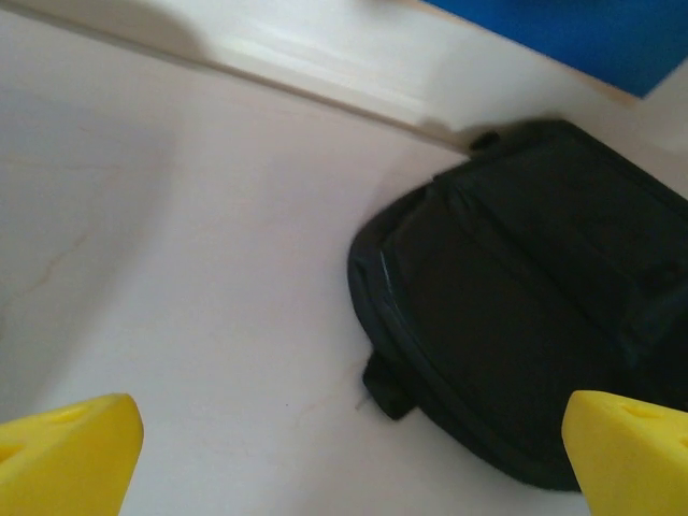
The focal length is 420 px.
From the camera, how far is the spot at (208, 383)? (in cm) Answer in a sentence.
The spot at (208, 383) is at a depth of 26.9 centimeters.

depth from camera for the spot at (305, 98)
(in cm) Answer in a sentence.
Looking through the camera, the spot at (305, 98) is about 49.3 centimeters away.

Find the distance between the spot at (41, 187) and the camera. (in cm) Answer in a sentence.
The depth of the spot at (41, 187) is 29.9 centimeters.

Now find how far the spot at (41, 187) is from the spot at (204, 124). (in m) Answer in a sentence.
The spot at (41, 187) lies at a distance from the spot at (204, 124) of about 0.149 meters.

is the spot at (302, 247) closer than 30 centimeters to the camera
No.

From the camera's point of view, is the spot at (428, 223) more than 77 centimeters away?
No.

